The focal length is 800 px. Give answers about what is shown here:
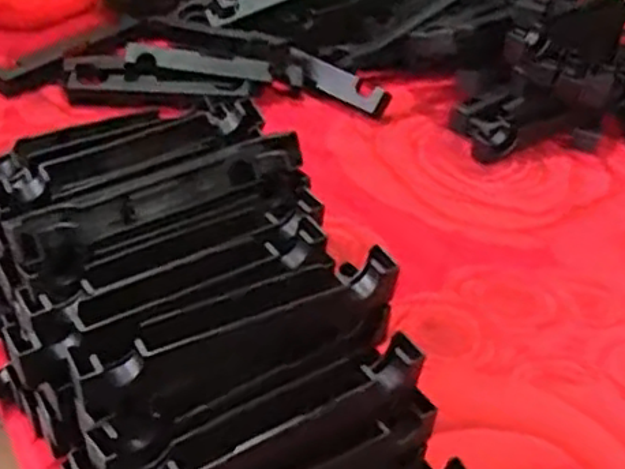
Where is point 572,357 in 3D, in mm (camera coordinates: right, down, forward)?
(209, 101, 659)

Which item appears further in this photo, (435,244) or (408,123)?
(408,123)

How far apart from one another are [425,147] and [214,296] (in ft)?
1.570

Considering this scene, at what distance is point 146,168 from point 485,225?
37.4cm

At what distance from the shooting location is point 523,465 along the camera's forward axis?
1.839 ft

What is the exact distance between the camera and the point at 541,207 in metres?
0.819

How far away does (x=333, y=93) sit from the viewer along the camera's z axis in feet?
3.081

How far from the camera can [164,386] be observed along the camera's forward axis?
0.431 metres

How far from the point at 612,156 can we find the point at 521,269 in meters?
0.220

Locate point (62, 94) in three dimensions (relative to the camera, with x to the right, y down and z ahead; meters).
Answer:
(-0.284, -0.158, 0.904)

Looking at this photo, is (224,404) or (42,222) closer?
(224,404)

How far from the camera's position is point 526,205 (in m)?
0.823

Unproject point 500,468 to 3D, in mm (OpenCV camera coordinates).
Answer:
(130, 163, 557)

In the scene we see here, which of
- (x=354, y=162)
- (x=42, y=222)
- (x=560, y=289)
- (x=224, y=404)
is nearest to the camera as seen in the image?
(x=224, y=404)

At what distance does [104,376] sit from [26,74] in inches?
24.24

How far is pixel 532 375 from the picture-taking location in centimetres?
63.9

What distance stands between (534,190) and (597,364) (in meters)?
0.239

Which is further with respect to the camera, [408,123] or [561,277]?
[408,123]

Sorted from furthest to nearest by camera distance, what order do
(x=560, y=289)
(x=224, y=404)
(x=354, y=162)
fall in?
(x=354, y=162) → (x=560, y=289) → (x=224, y=404)

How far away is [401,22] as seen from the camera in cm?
102.6

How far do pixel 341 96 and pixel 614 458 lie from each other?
1.687 feet

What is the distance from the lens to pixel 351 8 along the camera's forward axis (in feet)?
3.321

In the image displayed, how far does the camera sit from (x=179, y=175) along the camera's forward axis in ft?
1.779
